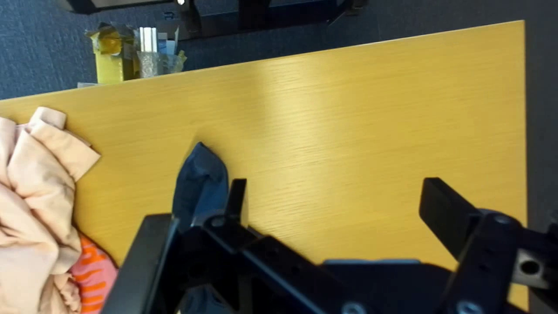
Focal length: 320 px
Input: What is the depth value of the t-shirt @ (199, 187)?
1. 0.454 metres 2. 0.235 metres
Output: 1
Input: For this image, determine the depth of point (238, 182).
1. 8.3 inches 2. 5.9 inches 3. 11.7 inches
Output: 2
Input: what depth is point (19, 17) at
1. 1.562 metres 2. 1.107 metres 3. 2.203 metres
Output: 2
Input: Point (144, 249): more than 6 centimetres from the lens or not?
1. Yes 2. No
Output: 1
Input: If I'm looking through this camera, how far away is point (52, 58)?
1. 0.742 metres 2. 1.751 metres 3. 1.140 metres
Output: 3
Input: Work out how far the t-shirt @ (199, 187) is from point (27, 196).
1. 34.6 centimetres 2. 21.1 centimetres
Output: 2
